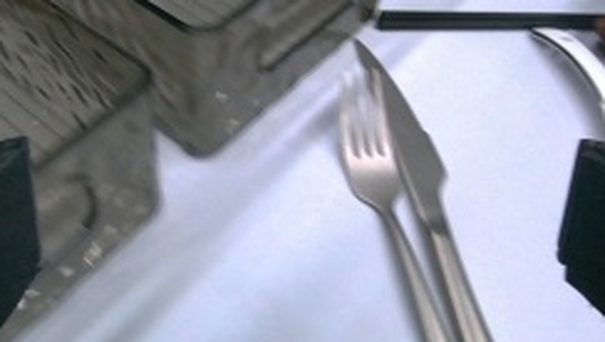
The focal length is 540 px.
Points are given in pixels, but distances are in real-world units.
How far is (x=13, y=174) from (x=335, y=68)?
9.04 inches

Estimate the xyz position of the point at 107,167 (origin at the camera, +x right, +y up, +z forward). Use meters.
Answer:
(-0.065, 0.001, 0.174)

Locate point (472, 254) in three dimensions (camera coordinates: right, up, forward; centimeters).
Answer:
(7.0, -3.4, 23.7)

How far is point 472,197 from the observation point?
253 millimetres

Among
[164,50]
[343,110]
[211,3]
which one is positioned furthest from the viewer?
[211,3]

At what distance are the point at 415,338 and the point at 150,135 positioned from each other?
0.124 metres

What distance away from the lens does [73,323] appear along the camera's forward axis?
19.5cm

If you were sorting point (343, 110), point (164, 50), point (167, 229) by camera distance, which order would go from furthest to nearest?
point (343, 110) > point (167, 229) > point (164, 50)

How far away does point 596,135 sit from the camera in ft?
0.936

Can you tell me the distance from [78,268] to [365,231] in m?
0.117

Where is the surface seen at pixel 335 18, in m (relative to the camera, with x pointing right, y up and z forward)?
(0.017, 0.078, 0.271)

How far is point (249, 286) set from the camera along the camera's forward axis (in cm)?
21.4

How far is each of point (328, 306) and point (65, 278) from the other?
9.9cm

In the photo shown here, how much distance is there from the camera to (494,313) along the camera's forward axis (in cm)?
22.3

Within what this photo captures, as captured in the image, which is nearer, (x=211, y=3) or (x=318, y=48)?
(x=318, y=48)

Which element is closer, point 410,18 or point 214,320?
point 214,320

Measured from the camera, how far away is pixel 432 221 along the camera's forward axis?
238 mm

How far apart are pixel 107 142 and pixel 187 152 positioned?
0.263ft

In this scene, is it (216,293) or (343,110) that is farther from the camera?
(343,110)

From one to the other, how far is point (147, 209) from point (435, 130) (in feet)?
0.475

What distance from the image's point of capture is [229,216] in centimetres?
23.0

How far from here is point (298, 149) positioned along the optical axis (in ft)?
0.836

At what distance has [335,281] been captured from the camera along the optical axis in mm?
221
